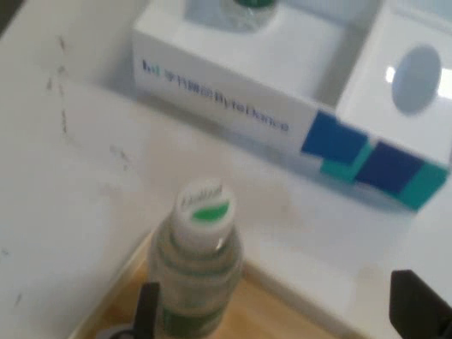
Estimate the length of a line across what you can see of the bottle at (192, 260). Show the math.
Physical size ≈ 5.5 cm
Edges: (149, 260), (242, 260)
Apparent size = 242 - 149 = 93 px
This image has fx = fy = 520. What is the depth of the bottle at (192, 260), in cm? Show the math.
Depth = focal length × physical size / apparent size = 520 × 5.5 / 93 = 30.8 cm
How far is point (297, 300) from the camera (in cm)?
43.7
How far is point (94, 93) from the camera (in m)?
0.53
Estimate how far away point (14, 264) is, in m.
0.44
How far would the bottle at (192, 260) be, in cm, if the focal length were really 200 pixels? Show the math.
Depth = focal length × physical size / apparent size = 200 × 5.5 / 93 = 11.8 cm
